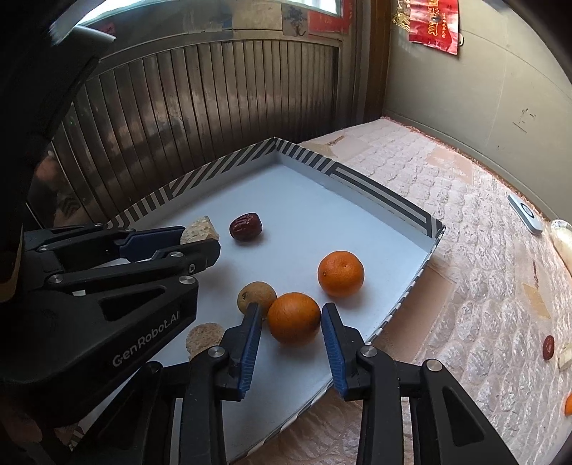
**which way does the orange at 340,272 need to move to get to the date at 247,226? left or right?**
left

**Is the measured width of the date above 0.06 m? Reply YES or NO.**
NO

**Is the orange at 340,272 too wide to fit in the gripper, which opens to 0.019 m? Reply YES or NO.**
YES

